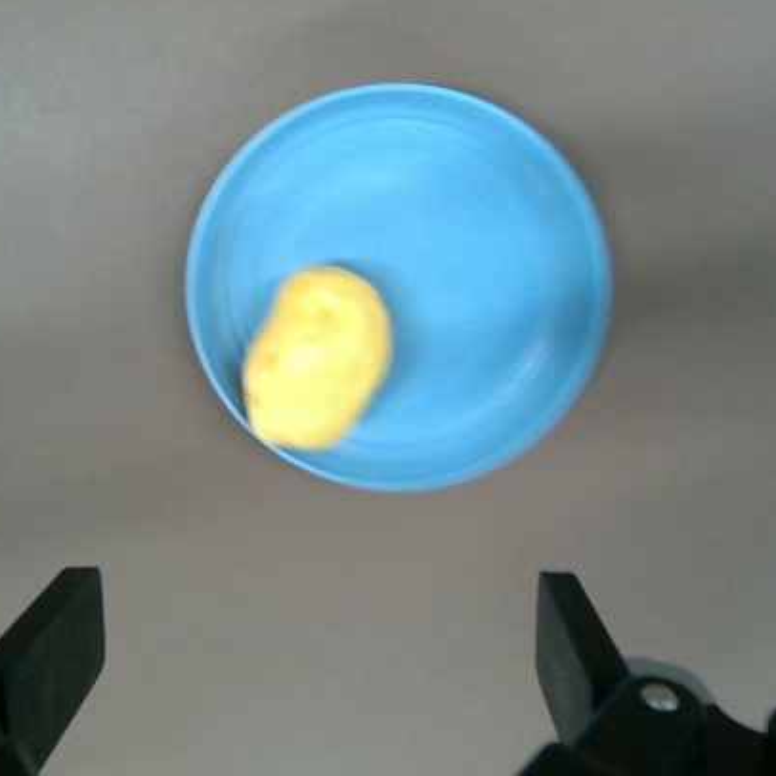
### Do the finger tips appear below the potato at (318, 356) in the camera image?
Yes

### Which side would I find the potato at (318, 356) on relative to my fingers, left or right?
Left

